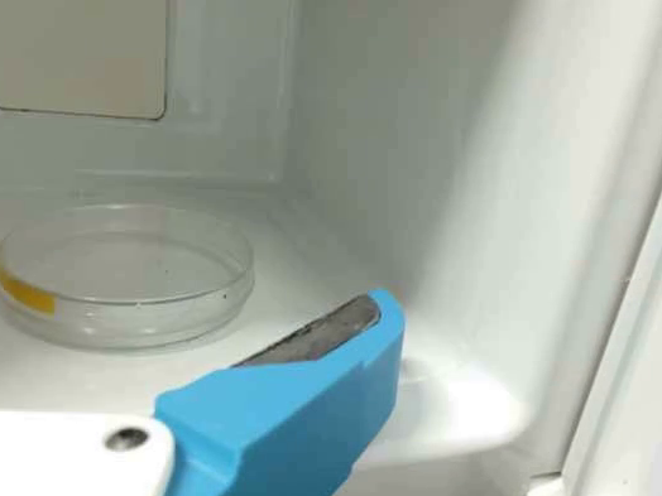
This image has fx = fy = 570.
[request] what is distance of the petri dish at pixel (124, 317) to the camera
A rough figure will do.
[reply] 18 centimetres
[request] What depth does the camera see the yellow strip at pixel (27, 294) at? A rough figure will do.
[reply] 18 centimetres
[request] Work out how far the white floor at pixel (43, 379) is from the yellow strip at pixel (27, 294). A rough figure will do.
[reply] 3 centimetres
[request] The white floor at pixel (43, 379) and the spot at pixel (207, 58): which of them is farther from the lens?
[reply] The spot at pixel (207, 58)
